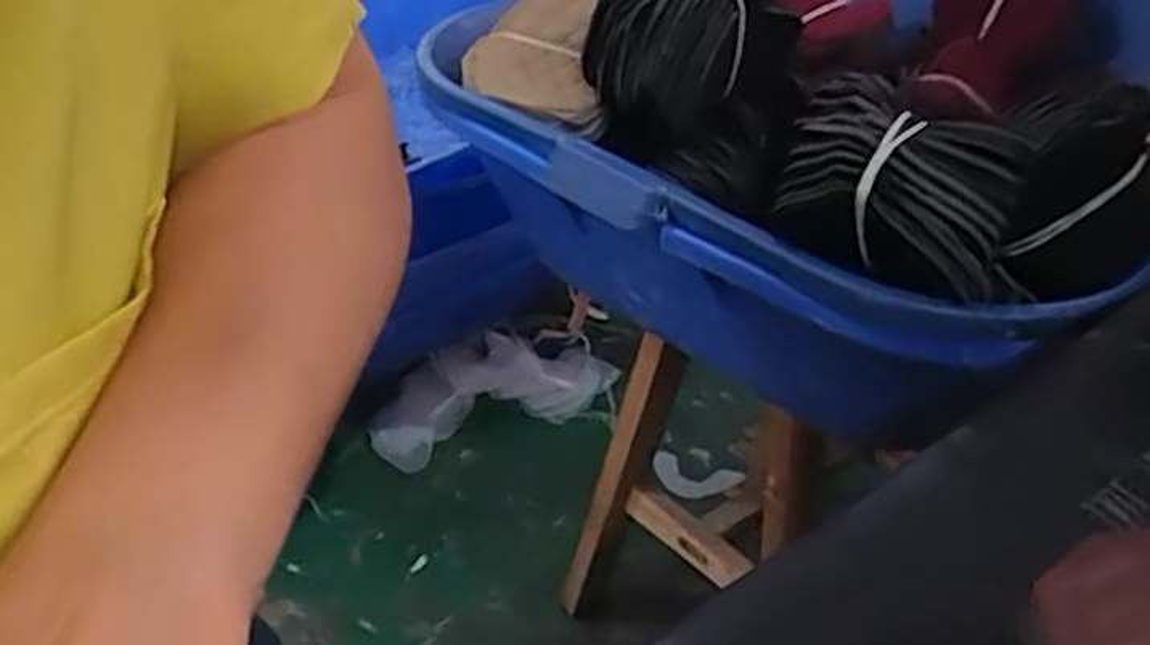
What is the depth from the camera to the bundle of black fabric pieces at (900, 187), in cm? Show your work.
Opposite edges: (770, 207), (1022, 298)
Actual span across the line of sight: about 12.5 cm
Span in the image = sqrt((1022 - 770)^2 + (298 - 207)^2) = 268 px
Focal length: about 970 px
Distance from the camera = focal length * actual span / span in the image = 970 * 12.5 / 268 = 45.2 cm
